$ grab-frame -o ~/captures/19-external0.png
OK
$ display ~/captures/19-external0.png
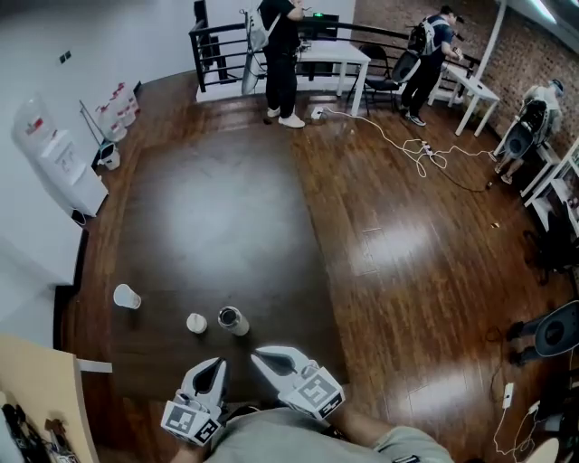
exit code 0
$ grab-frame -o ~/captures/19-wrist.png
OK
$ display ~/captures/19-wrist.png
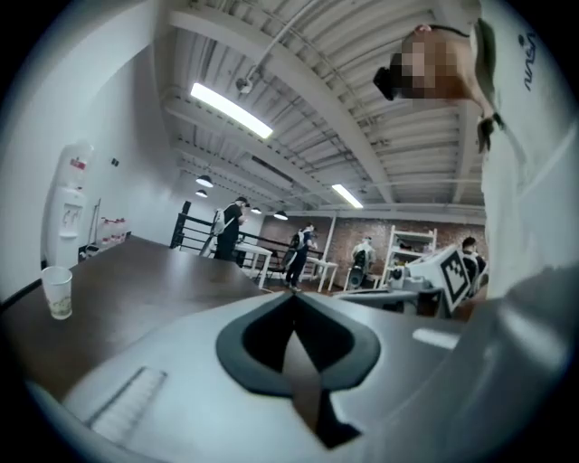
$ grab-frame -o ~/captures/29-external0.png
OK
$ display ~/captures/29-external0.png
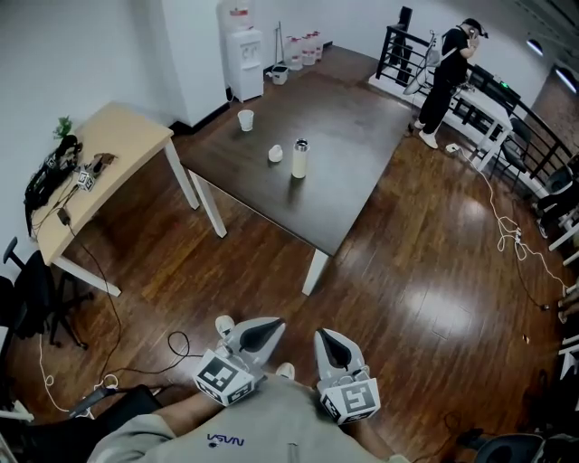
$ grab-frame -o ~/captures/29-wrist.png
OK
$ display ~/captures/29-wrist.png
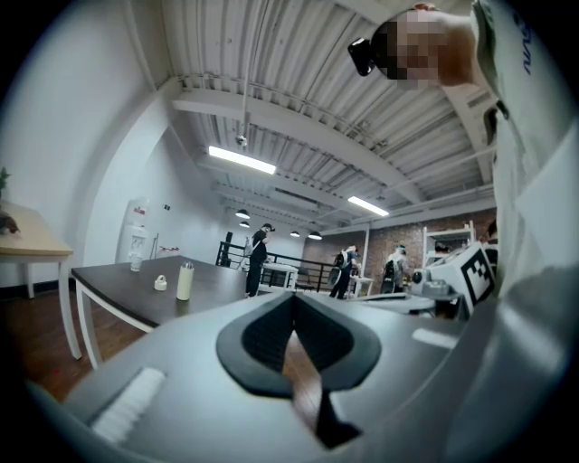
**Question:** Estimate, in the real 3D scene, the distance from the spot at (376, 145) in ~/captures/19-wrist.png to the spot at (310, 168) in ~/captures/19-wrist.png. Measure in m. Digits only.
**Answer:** 1.71

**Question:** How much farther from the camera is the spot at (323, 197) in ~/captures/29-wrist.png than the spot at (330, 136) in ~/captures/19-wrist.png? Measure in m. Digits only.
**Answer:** 1.66

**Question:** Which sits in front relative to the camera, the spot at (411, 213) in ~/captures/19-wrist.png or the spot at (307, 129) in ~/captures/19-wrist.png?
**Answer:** spot at (307, 129) in ~/captures/19-wrist.png

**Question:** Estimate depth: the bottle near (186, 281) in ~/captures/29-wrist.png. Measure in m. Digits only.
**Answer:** 0.49

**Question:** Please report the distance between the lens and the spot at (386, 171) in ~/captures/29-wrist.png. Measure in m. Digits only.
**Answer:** 2.08

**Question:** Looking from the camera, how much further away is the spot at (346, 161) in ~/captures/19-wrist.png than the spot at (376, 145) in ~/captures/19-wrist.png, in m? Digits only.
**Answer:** 0.70

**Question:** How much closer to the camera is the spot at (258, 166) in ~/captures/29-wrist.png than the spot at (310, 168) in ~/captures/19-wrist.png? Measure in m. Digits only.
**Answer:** 1.16

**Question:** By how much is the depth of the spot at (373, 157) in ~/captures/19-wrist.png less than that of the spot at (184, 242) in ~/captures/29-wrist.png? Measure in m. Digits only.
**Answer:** 1.26

